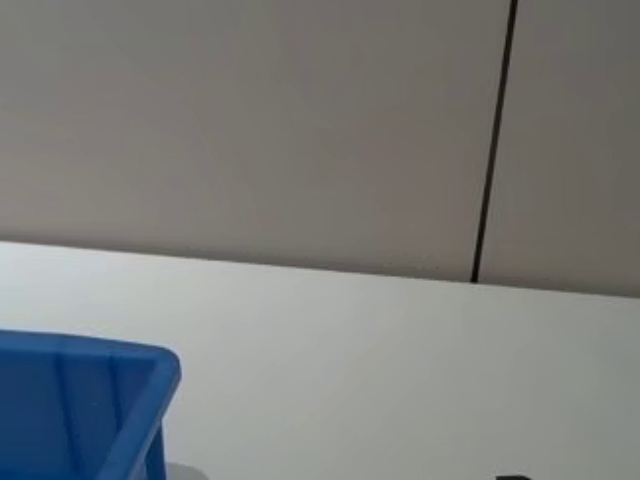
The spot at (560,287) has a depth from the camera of 0.532 m.
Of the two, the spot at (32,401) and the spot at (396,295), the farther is the spot at (396,295).
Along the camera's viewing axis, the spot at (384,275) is 0.545 m out.
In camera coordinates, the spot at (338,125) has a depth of 0.505 m.
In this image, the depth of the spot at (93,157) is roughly 0.538 m.
